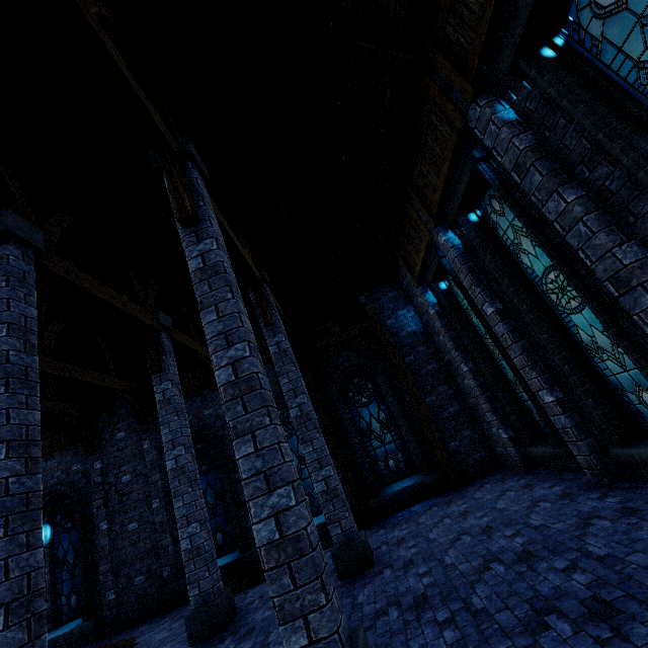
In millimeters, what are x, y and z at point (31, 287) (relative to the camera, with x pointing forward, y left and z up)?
(5039, 4543, 575)

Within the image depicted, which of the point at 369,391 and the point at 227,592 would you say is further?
the point at 369,391

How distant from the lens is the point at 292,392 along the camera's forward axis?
7.57 m

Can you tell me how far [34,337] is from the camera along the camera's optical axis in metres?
4.73

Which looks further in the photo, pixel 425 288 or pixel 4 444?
pixel 425 288

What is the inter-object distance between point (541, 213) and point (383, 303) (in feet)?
24.4

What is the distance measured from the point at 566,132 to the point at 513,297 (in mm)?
2840

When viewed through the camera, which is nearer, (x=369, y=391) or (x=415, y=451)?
(x=415, y=451)

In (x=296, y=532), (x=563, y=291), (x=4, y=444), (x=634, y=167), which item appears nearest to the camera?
(x=296, y=532)

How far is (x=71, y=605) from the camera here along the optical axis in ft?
33.7

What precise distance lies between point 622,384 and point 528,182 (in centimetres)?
336

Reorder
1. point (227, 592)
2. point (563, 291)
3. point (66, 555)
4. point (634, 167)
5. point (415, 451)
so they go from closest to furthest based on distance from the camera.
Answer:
1. point (634, 167)
2. point (563, 291)
3. point (227, 592)
4. point (415, 451)
5. point (66, 555)

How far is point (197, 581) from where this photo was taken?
646cm

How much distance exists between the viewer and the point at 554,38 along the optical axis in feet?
12.6

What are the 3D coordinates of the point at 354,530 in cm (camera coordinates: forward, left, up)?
(647, -62, -412)

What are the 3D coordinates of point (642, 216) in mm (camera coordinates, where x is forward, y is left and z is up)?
(3475, -3415, 1156)

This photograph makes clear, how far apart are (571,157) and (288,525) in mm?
5281

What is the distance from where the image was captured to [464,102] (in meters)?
4.98

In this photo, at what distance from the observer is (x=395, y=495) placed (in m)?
9.48

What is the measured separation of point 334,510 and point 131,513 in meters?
8.06

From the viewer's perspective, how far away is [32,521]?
12.2 ft

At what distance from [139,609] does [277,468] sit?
10.7 meters

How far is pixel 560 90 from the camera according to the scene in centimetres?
369
